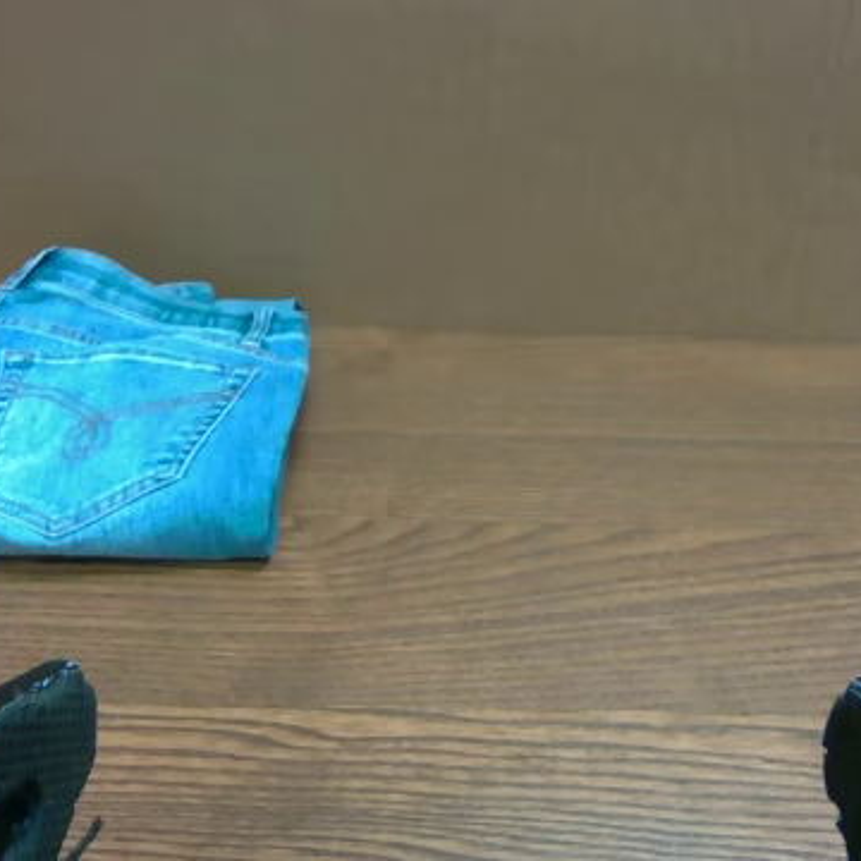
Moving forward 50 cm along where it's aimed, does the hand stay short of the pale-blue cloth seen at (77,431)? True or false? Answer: false
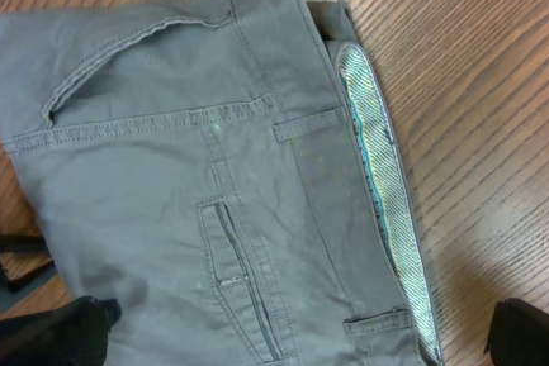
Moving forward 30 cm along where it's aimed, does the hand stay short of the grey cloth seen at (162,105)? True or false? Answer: false
